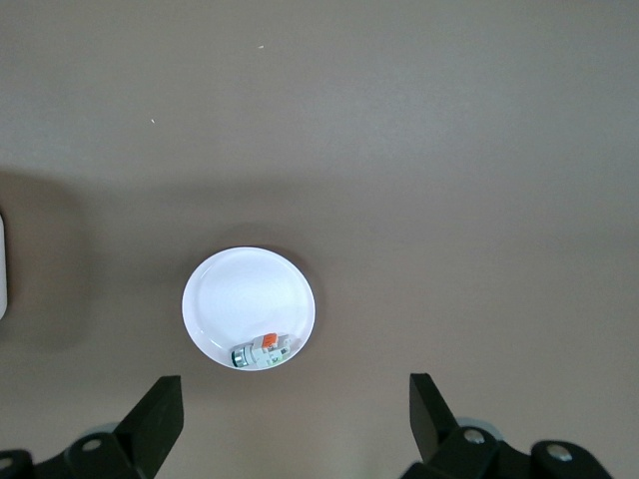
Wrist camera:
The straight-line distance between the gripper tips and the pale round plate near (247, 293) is 393 mm.
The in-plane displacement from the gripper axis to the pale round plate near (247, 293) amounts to 91 mm left and 59 mm down.
